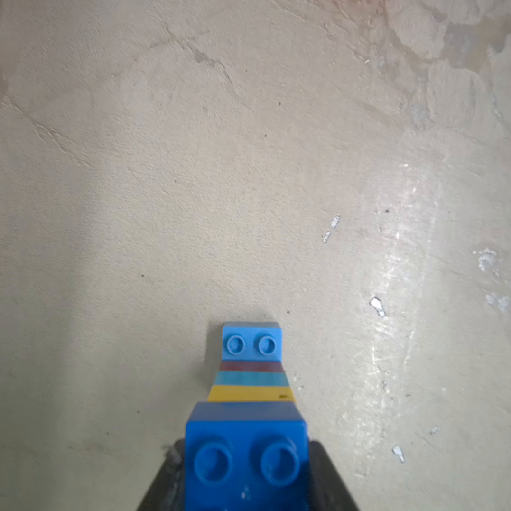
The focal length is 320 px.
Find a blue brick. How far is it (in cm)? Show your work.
Location: (245, 441)
Endpoints: (185, 482), (307, 481)
Span in the image = sqrt((307 - 185)^2 + (482 - 481)^2) = 122 px
True span ≈ 3.0 cm
Distance = focal length * true span / span in the image = 320 * 3.0 / 122 = 7.9 cm
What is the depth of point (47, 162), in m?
0.18
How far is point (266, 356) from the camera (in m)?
0.16
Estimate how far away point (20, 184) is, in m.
0.18
